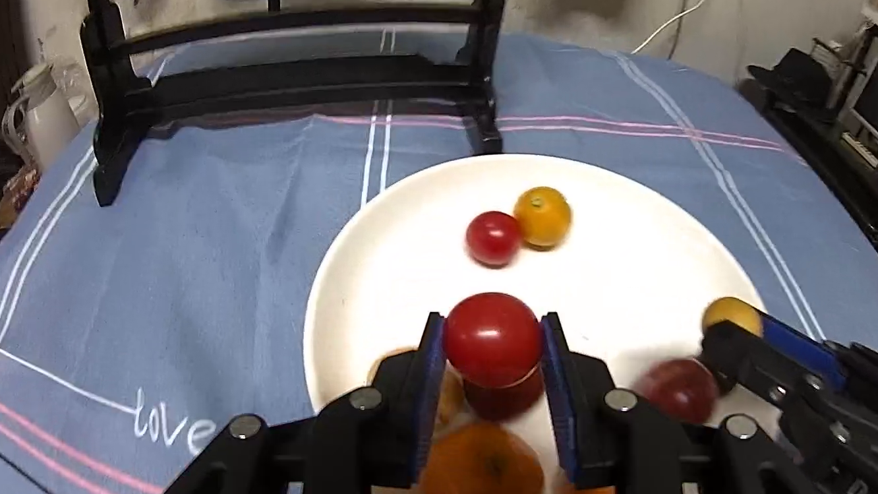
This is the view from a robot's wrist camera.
[request] What does the red cherry tomato at x=492, y=338 measure across (centimeters)? Just the number.
[reply] 2.7
[request] How far into the scene is the black stand at x=331, y=82, counting from the camera (centimeters)? Just the number.
[reply] 30.3
[request] For the white plate and the red cherry tomato at x=492, y=338, which is farther from the camera?
[reply] white plate
